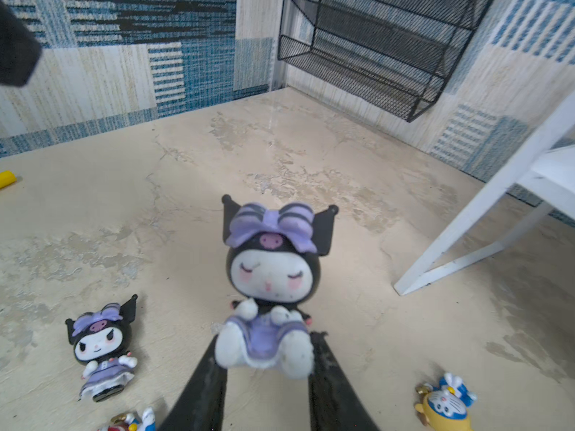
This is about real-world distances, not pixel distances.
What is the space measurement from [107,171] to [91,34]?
0.224 m

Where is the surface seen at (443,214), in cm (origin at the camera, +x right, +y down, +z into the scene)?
(24.1, -0.3, 40.6)

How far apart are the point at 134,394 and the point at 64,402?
0.155 feet

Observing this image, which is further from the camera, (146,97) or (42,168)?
(146,97)

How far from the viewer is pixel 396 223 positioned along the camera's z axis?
1.212ft

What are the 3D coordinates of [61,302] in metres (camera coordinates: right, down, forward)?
(-0.205, 0.074, 0.207)

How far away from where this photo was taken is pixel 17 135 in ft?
1.173

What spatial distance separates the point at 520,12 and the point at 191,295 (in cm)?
61.2

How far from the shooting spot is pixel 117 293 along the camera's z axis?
0.729ft

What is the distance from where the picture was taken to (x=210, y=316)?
22.7cm

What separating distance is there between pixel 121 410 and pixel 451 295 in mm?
337

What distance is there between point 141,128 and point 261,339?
46.1cm

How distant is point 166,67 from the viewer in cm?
47.6

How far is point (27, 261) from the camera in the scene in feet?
0.734

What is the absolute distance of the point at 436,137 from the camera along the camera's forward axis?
54.7 centimetres

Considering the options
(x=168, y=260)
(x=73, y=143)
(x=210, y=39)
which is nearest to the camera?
(x=168, y=260)

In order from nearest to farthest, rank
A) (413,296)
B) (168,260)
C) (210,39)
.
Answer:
(168,260)
(413,296)
(210,39)

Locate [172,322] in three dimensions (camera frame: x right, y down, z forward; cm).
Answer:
(-10.5, 9.0, 21.6)

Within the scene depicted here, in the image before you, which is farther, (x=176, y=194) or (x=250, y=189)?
(x=250, y=189)

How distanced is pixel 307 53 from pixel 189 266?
0.567 m

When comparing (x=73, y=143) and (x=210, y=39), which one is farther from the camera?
(x=210, y=39)

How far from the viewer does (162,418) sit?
0.566ft

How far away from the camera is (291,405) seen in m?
0.196
